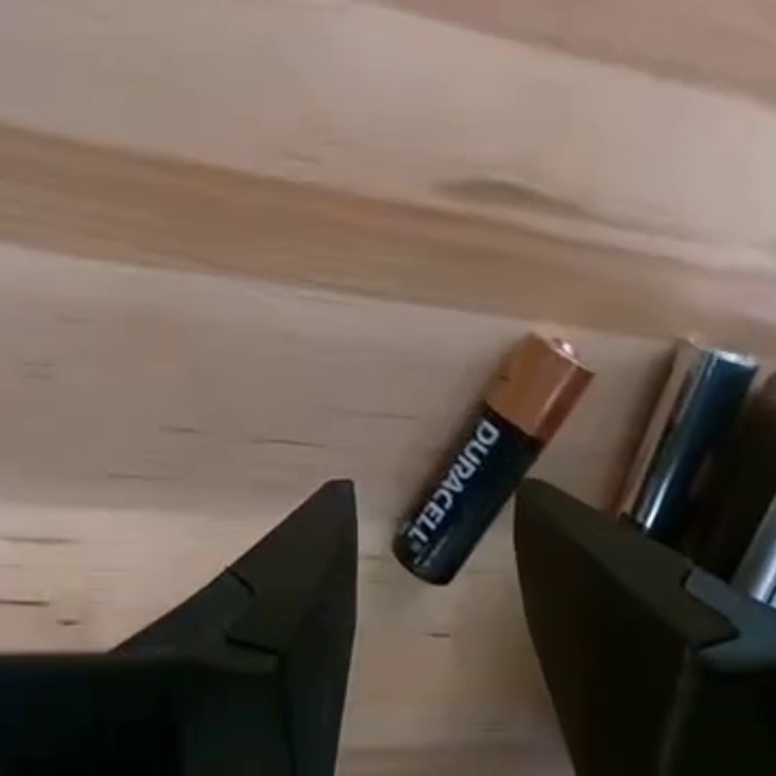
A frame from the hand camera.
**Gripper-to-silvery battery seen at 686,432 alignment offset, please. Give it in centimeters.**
4.8 to the right, then 0.1 up

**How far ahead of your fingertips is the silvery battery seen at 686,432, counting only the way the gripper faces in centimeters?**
2.7

